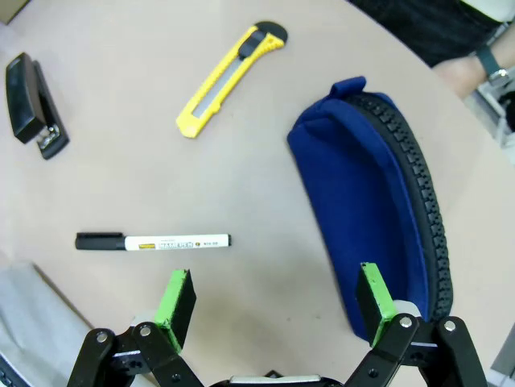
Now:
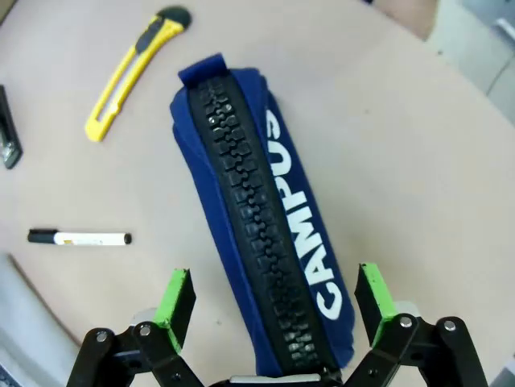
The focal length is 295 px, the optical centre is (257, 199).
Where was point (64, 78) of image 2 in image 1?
[138, 65]
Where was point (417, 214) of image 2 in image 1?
[455, 214]
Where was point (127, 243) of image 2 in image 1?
[229, 244]
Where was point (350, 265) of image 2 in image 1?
hidden
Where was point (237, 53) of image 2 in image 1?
[330, 78]
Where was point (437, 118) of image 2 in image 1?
[462, 146]
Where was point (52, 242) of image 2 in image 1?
[119, 247]
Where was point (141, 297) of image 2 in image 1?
[236, 303]
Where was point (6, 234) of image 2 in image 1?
[32, 239]
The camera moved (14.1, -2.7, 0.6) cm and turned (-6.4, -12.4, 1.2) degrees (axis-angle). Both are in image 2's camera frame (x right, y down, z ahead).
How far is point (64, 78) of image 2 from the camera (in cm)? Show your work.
Match in image 1: (138, 65)
Lens distortion: too large to triangulate
Depth by eye: about 24.7 cm
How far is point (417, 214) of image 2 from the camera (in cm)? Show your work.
Match in image 1: (455, 214)
Lens distortion: too large to triangulate
Depth by eye: about 21.2 cm
